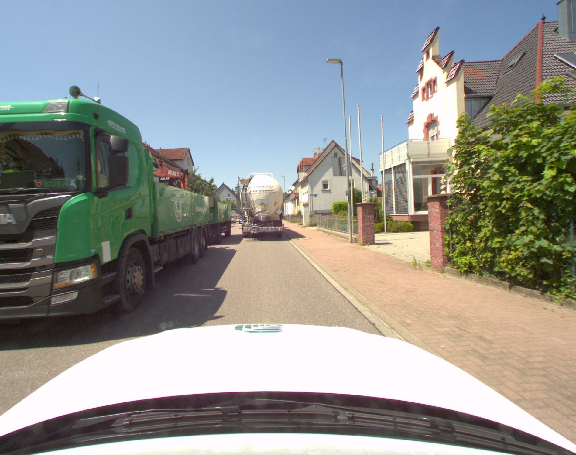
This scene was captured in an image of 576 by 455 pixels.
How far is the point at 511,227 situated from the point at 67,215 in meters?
6.89

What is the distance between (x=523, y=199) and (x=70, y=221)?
269 inches

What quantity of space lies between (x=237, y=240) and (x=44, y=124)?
13.3 m

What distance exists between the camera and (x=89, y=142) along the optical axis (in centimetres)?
390

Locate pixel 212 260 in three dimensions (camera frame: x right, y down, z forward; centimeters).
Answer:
(-261, 108, 966)

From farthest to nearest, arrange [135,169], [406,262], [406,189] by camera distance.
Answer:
[406,189] > [406,262] > [135,169]

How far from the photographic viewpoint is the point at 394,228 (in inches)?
729

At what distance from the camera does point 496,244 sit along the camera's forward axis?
5.55m

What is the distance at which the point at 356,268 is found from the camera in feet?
26.4

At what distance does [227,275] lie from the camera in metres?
7.25

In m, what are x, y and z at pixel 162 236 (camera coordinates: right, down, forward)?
(-2.99, 0.21, 6.63)

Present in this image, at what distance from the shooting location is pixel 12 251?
3741 mm

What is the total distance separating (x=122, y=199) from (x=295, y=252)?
785cm

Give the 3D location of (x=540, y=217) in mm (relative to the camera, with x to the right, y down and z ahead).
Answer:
(3786, -171, 4996)

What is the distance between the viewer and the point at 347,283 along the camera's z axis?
20.9ft

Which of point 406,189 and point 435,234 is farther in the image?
point 406,189

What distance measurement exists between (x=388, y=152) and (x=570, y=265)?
707 inches

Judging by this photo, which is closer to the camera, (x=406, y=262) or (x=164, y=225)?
(x=164, y=225)

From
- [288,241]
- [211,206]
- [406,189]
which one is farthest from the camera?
[406,189]

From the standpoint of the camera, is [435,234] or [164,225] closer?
[164,225]

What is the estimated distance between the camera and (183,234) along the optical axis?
8496 millimetres

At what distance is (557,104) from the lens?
521cm

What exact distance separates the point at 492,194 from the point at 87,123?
21.2 feet
